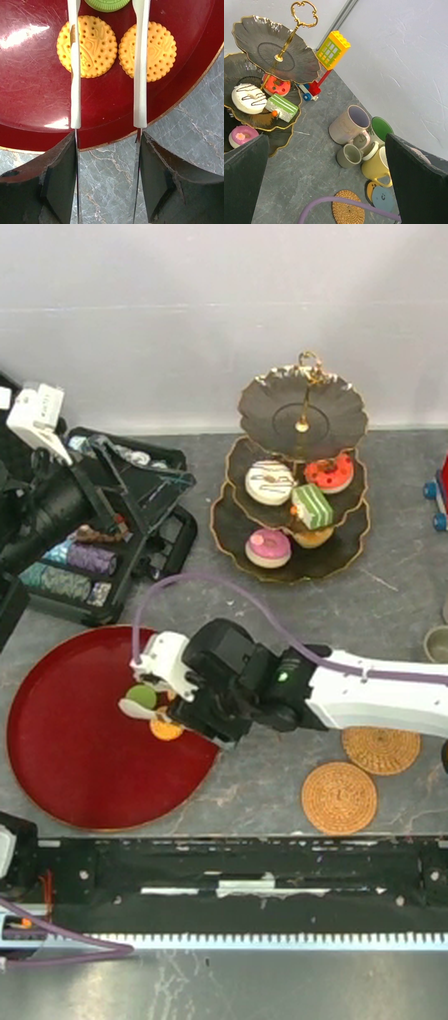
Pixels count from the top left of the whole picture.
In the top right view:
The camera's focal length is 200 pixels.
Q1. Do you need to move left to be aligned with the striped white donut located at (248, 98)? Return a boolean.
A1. true

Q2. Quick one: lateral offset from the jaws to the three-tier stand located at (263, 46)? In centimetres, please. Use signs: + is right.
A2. -12.0

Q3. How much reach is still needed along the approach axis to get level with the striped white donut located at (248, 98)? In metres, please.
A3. 0.192

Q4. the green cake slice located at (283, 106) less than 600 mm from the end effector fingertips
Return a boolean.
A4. true

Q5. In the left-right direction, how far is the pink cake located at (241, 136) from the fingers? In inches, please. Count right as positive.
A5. -7.7

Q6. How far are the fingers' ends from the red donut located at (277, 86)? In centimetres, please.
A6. 34.9

